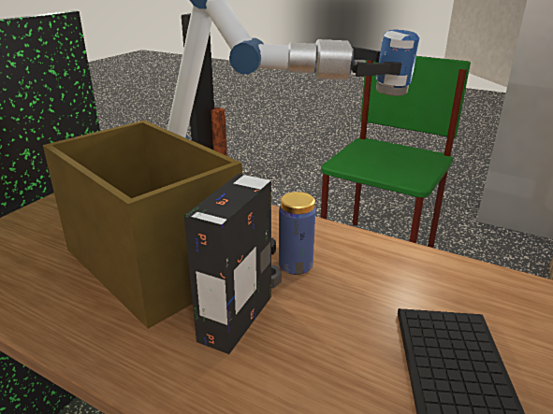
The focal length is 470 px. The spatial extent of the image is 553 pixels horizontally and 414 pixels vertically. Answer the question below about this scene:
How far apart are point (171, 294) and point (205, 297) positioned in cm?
11.1

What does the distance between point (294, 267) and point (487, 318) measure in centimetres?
32.1

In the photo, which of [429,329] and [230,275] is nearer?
[230,275]

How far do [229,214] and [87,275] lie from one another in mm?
391

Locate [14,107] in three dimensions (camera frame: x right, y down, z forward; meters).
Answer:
(-0.597, -0.228, 1.053)

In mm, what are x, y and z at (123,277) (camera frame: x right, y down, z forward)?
(-240, 109, 734)

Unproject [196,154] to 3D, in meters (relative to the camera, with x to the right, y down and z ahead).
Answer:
(-0.139, -0.092, 0.814)

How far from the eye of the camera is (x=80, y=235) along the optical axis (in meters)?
0.82

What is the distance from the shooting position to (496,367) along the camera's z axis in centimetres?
64.6

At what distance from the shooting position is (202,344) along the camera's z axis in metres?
0.70

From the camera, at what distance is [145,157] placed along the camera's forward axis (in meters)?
0.95

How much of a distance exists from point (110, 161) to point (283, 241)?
0.37 m

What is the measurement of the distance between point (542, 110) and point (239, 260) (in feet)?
6.28

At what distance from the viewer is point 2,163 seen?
106.1 cm

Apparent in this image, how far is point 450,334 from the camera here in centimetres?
70.0

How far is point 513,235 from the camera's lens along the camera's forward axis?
2301 millimetres

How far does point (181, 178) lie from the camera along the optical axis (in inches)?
34.79

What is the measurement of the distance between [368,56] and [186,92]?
1.187 feet

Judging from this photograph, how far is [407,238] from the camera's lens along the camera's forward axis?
2.27 meters
